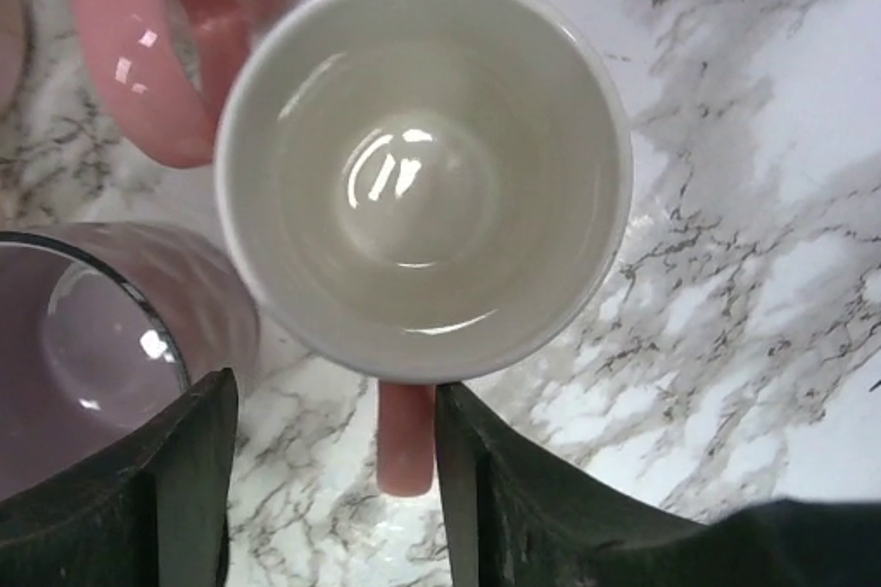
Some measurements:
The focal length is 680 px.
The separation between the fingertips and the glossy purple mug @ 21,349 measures 140 millimeters.
